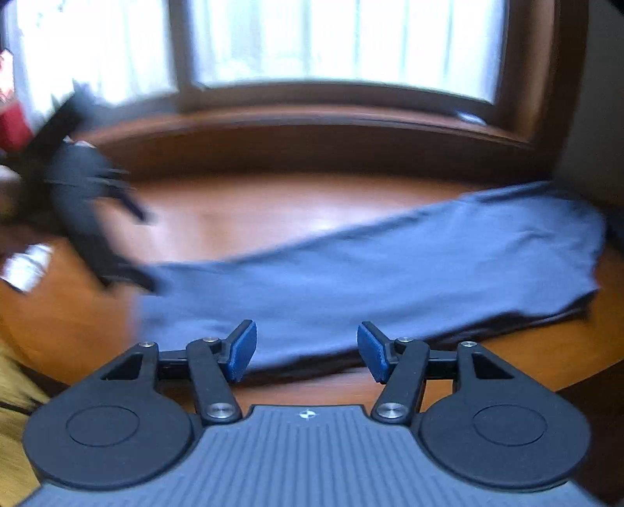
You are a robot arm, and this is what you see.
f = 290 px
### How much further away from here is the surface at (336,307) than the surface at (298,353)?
42 mm

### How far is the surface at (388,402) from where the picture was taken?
65 mm

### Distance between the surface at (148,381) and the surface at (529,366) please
286 mm

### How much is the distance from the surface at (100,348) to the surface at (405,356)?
292 mm

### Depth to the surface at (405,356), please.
86 mm

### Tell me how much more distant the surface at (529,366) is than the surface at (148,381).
140 mm

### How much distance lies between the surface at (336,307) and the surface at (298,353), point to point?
62 mm

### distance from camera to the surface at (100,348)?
227 mm

